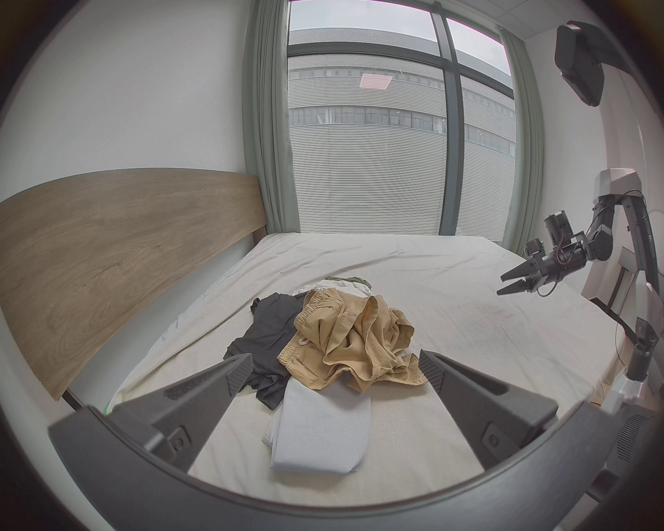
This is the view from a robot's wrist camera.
depth order pixel x=221, y=188 vs pixel x=420, y=209 - farther: pixel x=420, y=209
lens-to-pixel x=365, y=389 distance: 0.279 m
farthest of pixel x=176, y=217 and pixel x=349, y=270: pixel x=349, y=270
direct distance pixel x=221, y=188–pixel x=420, y=209: 1.535 m
depth of pixel x=222, y=123: 0.797 m
